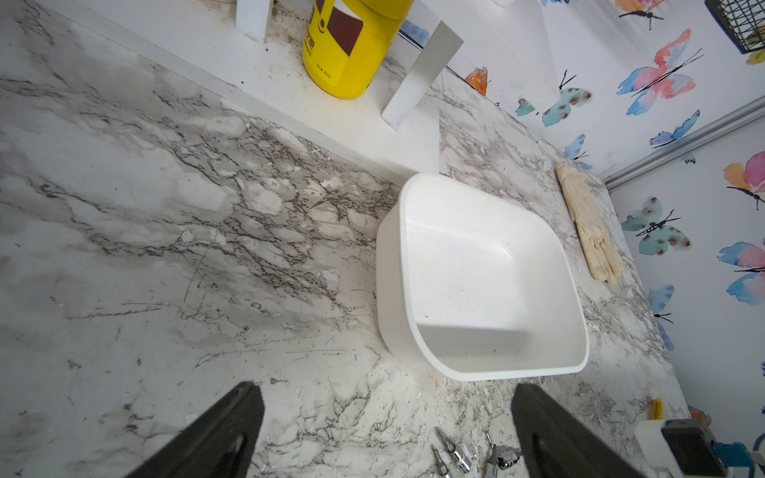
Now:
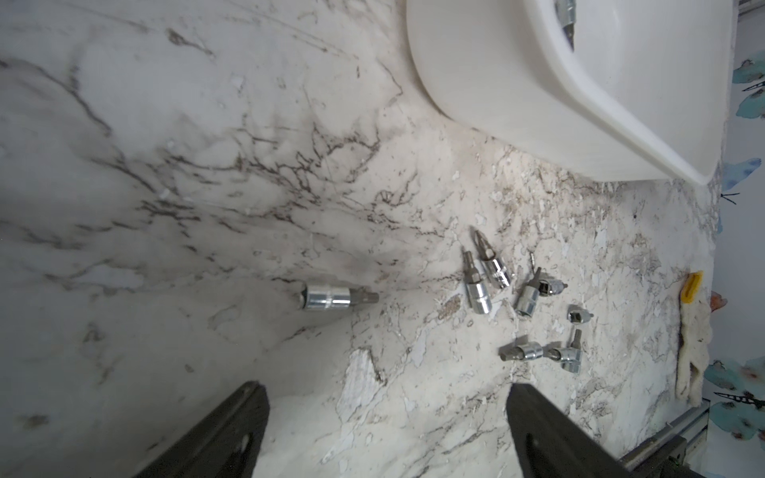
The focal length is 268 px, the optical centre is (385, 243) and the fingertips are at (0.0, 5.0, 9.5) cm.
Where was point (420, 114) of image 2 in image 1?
[392, 365]
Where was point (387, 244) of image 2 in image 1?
[380, 460]
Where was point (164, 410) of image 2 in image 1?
out of view
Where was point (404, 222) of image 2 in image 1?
[390, 440]
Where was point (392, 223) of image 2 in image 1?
[382, 443]
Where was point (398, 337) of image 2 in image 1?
out of view
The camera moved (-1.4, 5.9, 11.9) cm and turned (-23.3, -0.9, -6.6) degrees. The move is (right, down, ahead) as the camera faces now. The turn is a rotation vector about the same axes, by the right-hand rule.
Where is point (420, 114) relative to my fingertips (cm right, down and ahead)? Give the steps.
Same point in image 1: (392, 365)
Lens distortion: small, but non-square pixels can throw off triangulation
Depth ≈ 13.3 cm
Right of the camera ≈ 1.7 cm
Down from the camera ≈ -6.0 cm
From the fingertips = (right, down, depth) - fingertips = (1.7, -6.0, 13.3) - (0.0, 5.0, 9.5) = (1.7, -11.0, 3.8) cm
Is that point where the fingertips would close? no
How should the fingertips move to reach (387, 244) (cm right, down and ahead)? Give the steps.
Same point in image 1: (380, 460)
Lens distortion: small, but non-square pixels can throw off triangulation
Depth ≈ 12.7 cm
Right of the camera = (x - centre x) · depth / focal length = (387 - 385) · 12.7 / 268 = 0.1 cm
Down from the camera = (y - centre y) · depth / focal length = (244 - 243) · 12.7 / 268 = 0.0 cm
From the fingertips = (right, down, depth) - fingertips = (0.1, 0.0, 12.7) - (0.0, 5.0, 9.5) = (0.1, -5.0, 3.2) cm
Is that point where the fingertips would close? no
